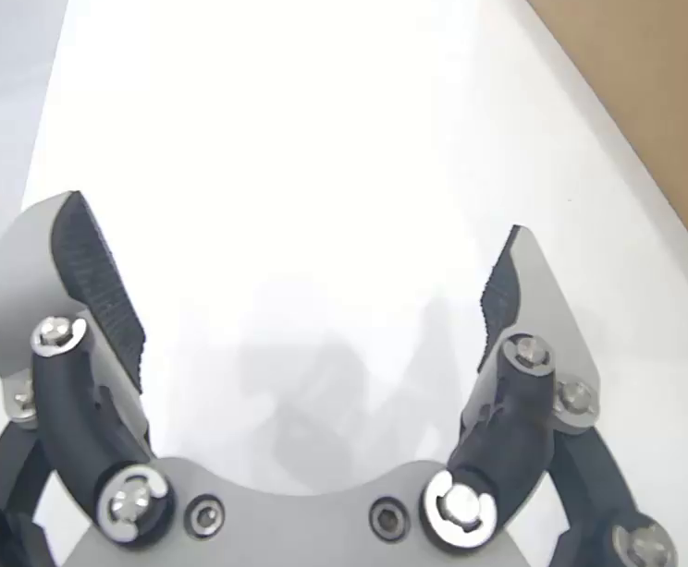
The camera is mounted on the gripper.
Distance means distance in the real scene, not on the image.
Input: Please estimate how far point (426,287) lies from point (24,297).
Output: It's about 0.155 m.
Input: Does the camera see point (33,77) at a greater distance than point (154,435)?
Output: yes
Input: Please tell me the depth of point (426,287) as seen from the camera.
Output: 0.200 m, roughly.
Input: Work out how far point (349,404) is from the camera's viewpoint.
Output: 0.185 m from the camera.
Input: Which object, point (55,418) or point (452,17), has more distance to the camera?
Output: The farther one is point (452,17).
Input: I want to know how far point (55,418) is from point (349,404).
Output: It's about 0.128 m.
Input: Tell me how far into the scene point (24,297) sits, measured from the camera.
Output: Roughly 0.080 m from the viewpoint.
